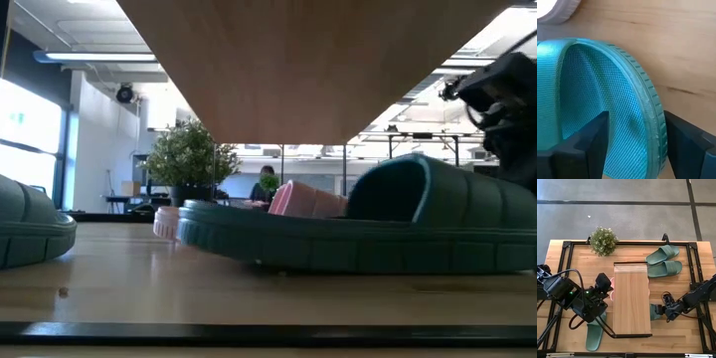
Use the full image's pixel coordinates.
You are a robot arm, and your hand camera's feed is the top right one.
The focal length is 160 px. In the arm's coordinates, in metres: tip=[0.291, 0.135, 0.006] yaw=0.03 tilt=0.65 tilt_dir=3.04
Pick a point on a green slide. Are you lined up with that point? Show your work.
Green slide: pixel (583, 89)
Spot straight below the gripper: (636, 117)
Error right in the image ~ -0.046 m
Error up in the image ~ 0.012 m
Image right, in the arm's axes = (cos(yaw), sin(yaw)) = (cos(0.03), sin(0.03)) = (1.000, 0.030)
Image up, in the arm's axes = (-sin(yaw), cos(yaw)) = (-0.030, 1.000)
Move = error right * image right + error up * image up = -0.046 * (1.000, 0.030) + 0.012 * (-0.030, 1.000) = (-0.046, 0.011) m
Target = tip + move = (0.291, 0.135) + (-0.046, 0.011) = (0.245, 0.146) m
Distance to move = sqrt((-0.046)**2 + 0.011**2) = 0.047 m
Lined up (within 0.02 m)? 0.047 >= 0.02, so no
